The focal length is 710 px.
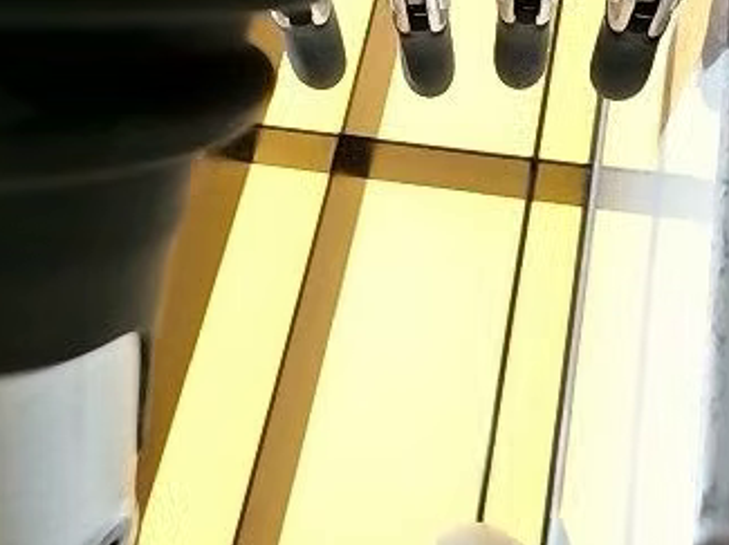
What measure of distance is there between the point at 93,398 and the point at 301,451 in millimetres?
751

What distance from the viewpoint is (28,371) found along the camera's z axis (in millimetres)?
70

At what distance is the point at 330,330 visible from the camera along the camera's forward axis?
837 millimetres

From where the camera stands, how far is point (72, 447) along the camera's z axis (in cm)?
7.6

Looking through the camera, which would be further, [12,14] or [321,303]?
[321,303]

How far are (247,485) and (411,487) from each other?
181 millimetres

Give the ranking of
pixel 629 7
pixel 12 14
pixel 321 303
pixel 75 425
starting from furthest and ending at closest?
1. pixel 321 303
2. pixel 629 7
3. pixel 75 425
4. pixel 12 14

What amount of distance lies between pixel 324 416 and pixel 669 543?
748mm

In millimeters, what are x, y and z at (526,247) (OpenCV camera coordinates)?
(191, -29, 822)

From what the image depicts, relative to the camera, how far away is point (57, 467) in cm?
7.6

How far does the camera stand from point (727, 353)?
0.071 meters

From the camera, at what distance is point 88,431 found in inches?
3.01

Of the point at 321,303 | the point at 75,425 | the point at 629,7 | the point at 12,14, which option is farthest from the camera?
the point at 321,303

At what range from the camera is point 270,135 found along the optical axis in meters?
0.889

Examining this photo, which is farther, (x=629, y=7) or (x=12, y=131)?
(x=629, y=7)

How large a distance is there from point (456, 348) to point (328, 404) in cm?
15.8

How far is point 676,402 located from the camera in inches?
3.20

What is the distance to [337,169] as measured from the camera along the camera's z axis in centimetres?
88.9

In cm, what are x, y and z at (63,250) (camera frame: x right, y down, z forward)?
(-2.6, -0.2, 6.5)

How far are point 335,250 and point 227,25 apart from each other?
80.2 cm

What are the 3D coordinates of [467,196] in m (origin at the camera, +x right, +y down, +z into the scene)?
(0.126, -0.093, 0.853)

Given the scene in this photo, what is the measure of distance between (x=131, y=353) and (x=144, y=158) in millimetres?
23
